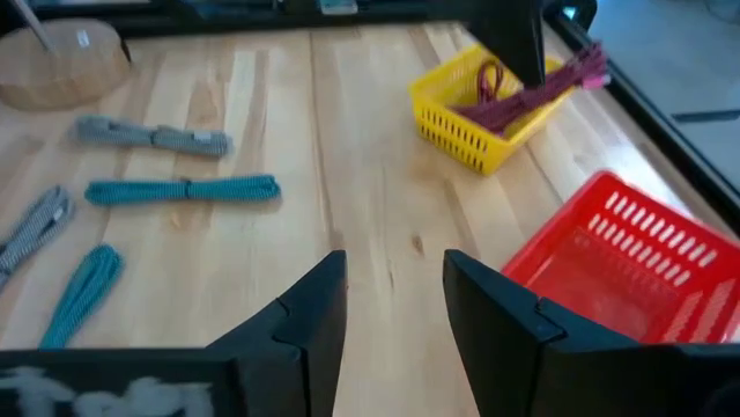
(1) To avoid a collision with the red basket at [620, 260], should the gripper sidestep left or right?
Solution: left
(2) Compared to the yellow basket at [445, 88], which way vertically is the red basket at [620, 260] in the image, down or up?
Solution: down
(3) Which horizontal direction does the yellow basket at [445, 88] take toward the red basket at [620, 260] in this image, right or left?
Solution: right
